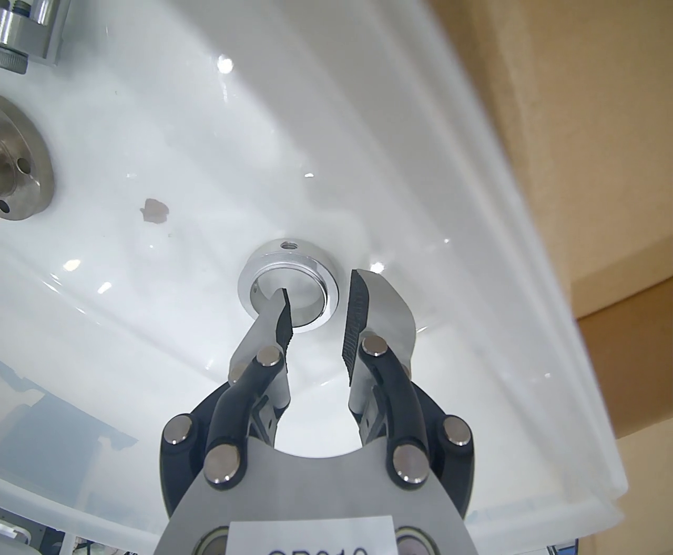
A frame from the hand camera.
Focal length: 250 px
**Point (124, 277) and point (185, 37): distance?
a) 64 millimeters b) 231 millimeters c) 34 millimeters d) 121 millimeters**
d

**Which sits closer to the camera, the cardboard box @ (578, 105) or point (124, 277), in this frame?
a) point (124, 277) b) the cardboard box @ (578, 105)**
b

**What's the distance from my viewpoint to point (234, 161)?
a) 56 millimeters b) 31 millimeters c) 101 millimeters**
c

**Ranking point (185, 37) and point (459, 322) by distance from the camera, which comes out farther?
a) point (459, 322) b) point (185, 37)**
a

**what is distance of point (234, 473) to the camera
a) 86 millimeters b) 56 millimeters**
b

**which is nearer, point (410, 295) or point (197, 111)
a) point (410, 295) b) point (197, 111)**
b

